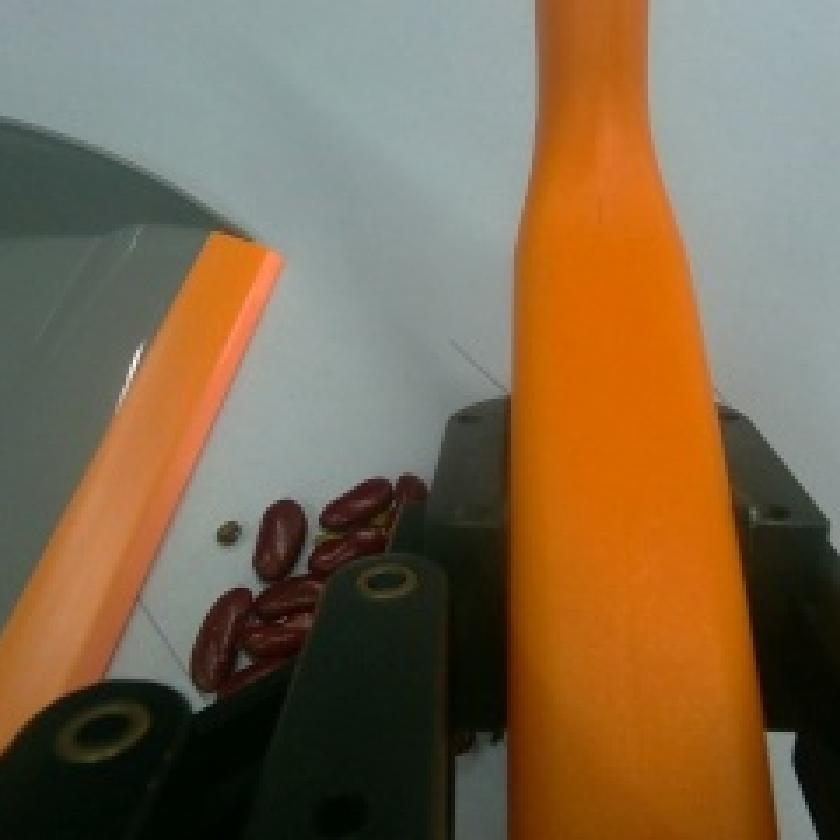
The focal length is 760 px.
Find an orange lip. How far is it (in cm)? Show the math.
Pixel: (117, 540)
Endpoints: (52, 528), (146, 577)
Size in the image = sqrt((146 - 52)^2 + (577 - 528)^2) = 106 px
Real size ≈ 2.1 cm
Depth = focal length * real size / size in the image = 760 * 2.1 / 106 = 15.1 cm
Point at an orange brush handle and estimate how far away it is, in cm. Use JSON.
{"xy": [624, 526], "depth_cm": 7.6}
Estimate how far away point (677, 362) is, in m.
0.087
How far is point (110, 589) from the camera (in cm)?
13.7
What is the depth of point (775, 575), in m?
0.079
